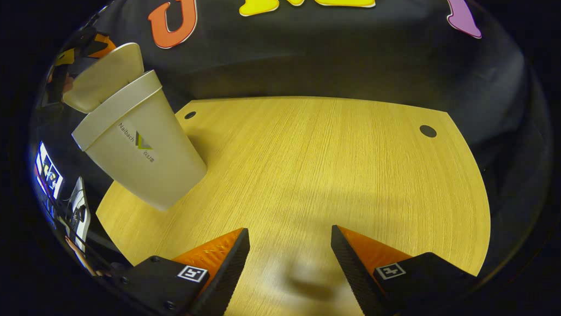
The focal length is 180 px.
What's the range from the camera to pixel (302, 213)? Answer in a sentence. It's 30.6 cm away.
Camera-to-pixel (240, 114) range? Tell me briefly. Close to 57.5 cm.
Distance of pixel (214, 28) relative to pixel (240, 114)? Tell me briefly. About 35.9 cm apart.
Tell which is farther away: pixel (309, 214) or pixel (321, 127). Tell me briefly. Pixel (321, 127), I'd say.
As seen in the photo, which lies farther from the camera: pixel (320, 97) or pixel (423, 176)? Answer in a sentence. The farther one is pixel (320, 97).
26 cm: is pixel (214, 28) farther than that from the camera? yes
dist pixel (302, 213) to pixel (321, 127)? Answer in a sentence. It's about 26.9 cm.
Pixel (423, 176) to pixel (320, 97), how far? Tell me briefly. ~43.1 cm
